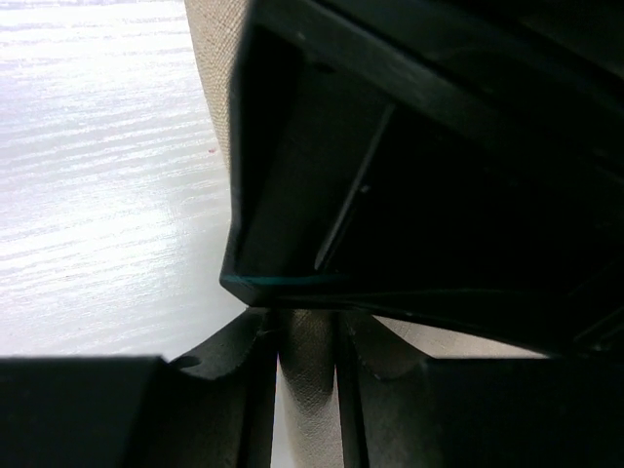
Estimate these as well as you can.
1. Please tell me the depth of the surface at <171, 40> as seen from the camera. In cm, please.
12.5 centimeters
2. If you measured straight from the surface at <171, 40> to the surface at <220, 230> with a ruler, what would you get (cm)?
6.7 centimeters
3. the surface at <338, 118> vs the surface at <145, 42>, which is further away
the surface at <145, 42>
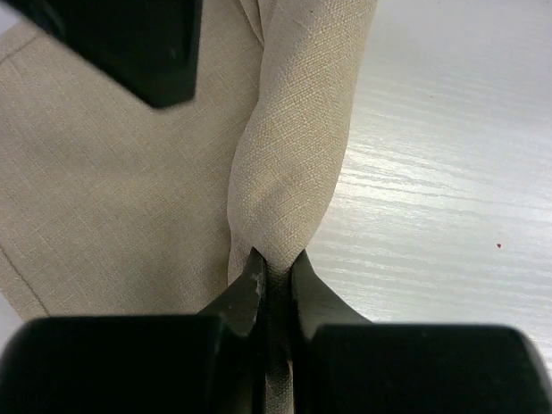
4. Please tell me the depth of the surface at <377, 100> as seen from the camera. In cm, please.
16.4 centimeters
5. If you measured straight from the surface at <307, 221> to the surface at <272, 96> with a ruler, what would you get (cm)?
4.7 centimeters
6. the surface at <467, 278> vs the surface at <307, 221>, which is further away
the surface at <467, 278>
